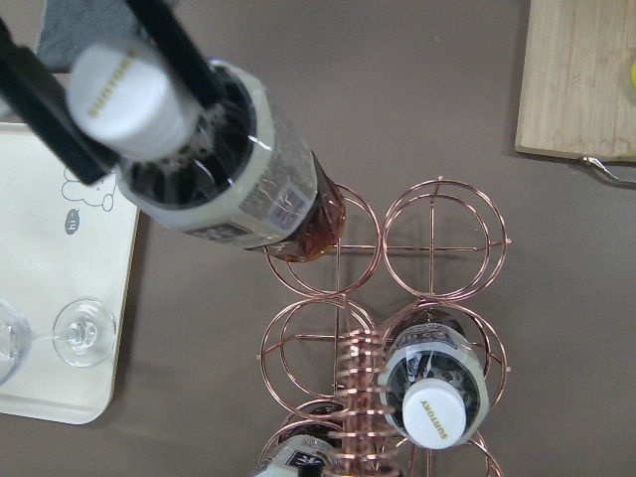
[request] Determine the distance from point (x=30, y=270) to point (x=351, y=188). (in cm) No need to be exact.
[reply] 36
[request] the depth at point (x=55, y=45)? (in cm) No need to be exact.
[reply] 52
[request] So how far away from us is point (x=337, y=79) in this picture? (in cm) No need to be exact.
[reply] 49
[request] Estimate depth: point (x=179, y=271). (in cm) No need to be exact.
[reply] 48
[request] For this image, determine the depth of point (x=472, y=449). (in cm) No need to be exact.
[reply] 42
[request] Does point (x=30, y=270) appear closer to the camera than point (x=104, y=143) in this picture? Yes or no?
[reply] no
